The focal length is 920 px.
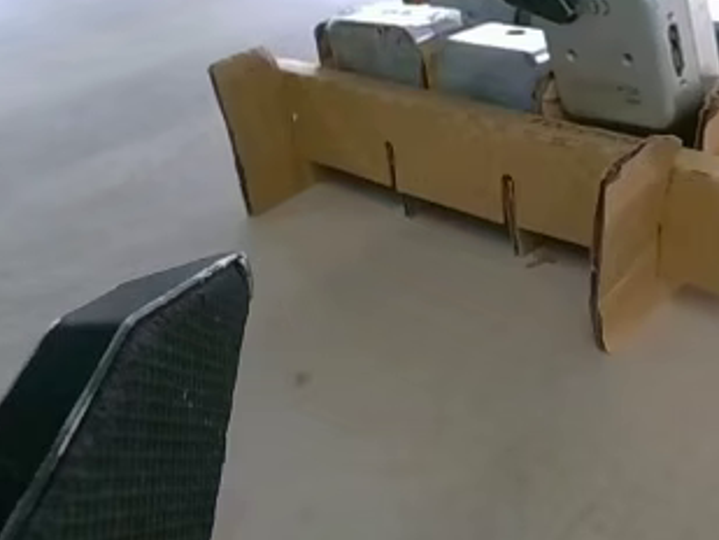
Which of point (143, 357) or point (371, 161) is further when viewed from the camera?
point (371, 161)

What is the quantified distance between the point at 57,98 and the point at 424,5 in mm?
208

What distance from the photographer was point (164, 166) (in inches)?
13.82

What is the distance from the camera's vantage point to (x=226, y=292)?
0.318 ft

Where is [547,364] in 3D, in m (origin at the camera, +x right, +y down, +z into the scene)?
(0.045, 0.022, 0.214)

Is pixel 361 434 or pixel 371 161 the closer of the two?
pixel 361 434

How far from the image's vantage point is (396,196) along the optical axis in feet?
0.989

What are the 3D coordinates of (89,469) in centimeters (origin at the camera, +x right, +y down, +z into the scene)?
(-1.9, 1.4, 6.9)

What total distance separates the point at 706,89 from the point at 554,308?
6.9 cm

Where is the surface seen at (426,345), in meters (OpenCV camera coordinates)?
(0.017, 0.018, 0.228)

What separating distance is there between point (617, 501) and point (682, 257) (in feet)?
0.234

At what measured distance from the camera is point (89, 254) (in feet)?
0.981

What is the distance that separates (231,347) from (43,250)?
22.6cm

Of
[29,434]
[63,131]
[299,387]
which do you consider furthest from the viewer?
[63,131]

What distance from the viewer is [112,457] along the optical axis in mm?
72

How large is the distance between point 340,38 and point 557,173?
9.4 centimetres

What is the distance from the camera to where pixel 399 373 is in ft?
0.724

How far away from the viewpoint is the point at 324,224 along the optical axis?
29.3cm

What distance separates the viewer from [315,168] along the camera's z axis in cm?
31.6

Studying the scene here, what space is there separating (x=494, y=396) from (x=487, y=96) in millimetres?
95

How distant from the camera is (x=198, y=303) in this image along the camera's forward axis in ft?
0.295

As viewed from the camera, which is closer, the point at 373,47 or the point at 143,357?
the point at 143,357

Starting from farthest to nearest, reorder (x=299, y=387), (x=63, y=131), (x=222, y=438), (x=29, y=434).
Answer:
(x=63, y=131), (x=299, y=387), (x=222, y=438), (x=29, y=434)
